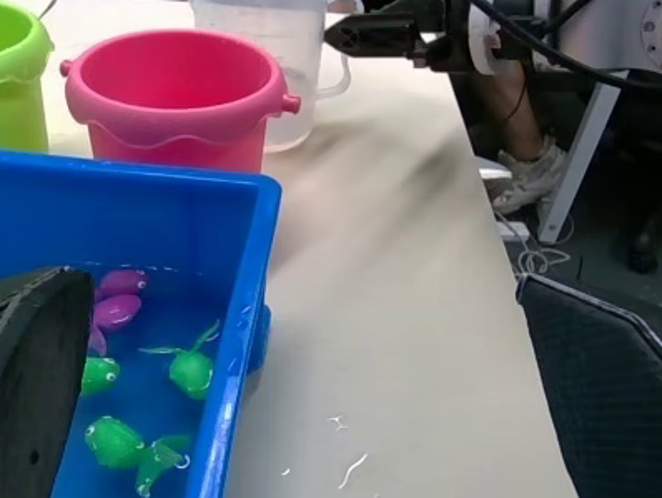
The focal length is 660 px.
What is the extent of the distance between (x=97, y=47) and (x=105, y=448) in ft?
0.724

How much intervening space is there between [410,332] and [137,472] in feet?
0.501

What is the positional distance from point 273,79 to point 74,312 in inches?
10.65

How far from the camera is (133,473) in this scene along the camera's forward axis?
0.802 ft

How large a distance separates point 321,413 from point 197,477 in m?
0.113

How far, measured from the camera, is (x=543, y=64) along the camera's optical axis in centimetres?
39.4

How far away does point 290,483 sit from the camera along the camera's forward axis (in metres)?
0.261

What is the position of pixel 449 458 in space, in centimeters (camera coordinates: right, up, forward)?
(4.9, -8.9, 27.9)

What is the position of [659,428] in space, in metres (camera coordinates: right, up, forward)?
(0.033, -0.018, 0.067)

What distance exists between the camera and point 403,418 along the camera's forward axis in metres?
0.293

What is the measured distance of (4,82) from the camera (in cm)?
33.4

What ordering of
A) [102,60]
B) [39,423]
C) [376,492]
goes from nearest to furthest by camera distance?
[39,423]
[376,492]
[102,60]

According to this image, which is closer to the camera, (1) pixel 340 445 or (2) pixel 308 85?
(1) pixel 340 445

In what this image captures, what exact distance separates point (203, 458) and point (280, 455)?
0.294 feet

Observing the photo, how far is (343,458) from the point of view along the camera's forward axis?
0.273 meters

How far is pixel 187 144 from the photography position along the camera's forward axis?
0.311m

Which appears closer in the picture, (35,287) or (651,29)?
(35,287)

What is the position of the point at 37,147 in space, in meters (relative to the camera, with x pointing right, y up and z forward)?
(-0.174, 0.060, 0.375)

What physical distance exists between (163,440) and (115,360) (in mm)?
50

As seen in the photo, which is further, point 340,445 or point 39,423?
point 340,445

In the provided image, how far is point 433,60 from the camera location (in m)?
0.458

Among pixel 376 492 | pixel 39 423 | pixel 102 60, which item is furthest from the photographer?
pixel 102 60

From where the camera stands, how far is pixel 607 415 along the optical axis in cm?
7.6
